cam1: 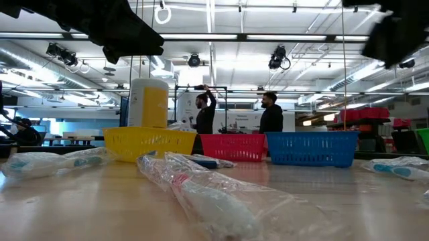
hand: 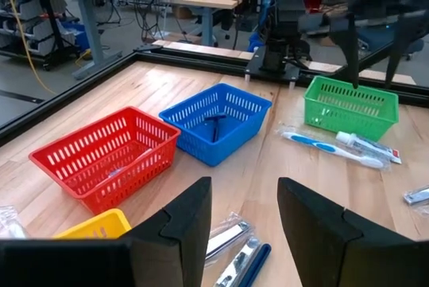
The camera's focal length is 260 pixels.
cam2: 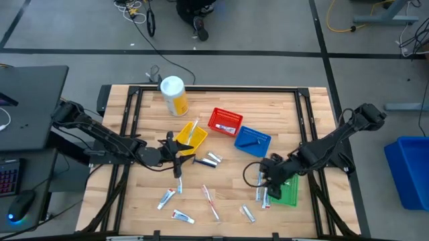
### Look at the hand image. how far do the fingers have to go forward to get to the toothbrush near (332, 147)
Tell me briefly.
28.8 cm.

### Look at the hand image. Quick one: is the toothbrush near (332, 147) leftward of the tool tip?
no

